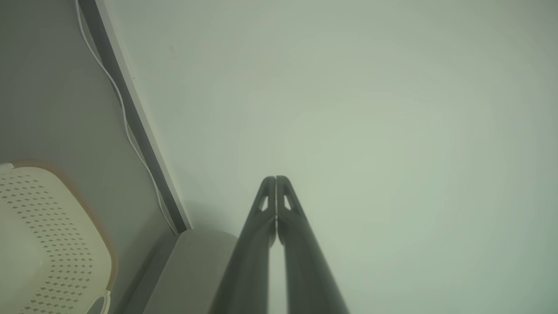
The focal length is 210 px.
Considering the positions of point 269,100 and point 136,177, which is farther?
point 136,177

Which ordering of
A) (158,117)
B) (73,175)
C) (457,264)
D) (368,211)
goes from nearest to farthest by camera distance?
(73,175) < (158,117) < (368,211) < (457,264)

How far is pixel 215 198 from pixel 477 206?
95.7 cm

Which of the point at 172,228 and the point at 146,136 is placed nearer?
the point at 146,136

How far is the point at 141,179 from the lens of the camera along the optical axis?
0.722 m

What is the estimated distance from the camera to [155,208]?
792 mm

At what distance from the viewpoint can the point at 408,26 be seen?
0.496 m

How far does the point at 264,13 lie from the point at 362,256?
3.144 ft

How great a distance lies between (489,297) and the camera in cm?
97.4

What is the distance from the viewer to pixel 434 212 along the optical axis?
76.1 cm

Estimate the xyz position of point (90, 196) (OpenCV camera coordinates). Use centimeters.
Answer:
(-48.6, 7.9, 52.4)

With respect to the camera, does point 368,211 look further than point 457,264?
No

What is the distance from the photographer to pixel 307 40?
1.769 ft

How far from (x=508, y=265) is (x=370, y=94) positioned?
3.380 ft

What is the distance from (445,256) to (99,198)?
1262mm

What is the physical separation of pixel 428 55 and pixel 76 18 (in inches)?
35.01

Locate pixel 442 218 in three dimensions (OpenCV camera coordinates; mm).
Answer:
(600, 197, 774)

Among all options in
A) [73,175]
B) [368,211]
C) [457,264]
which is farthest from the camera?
[457,264]

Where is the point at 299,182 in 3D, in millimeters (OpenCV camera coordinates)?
(67, 58, 765)

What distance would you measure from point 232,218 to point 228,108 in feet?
1.527

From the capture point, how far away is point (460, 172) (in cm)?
67.6

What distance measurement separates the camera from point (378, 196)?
762 mm

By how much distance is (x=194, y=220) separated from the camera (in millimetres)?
909
